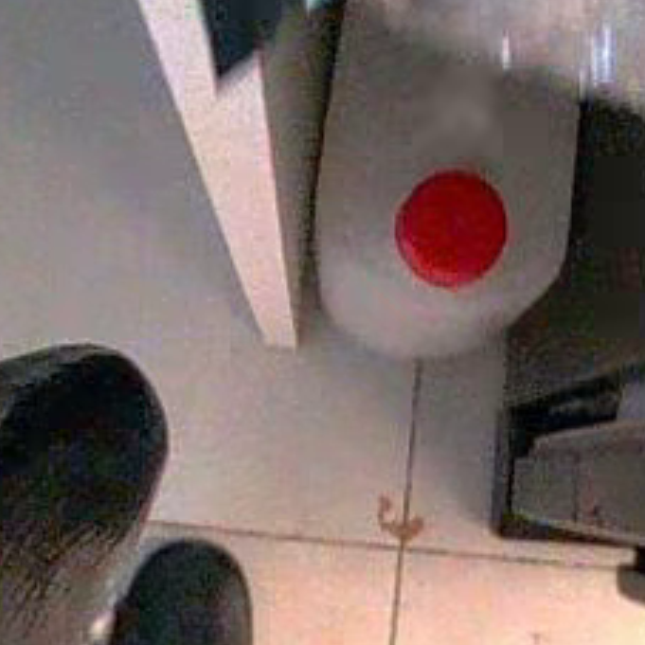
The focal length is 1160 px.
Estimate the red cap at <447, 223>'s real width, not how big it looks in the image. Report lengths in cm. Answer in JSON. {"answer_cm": 4.8}
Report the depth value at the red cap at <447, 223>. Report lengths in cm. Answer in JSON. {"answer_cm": 47.1}
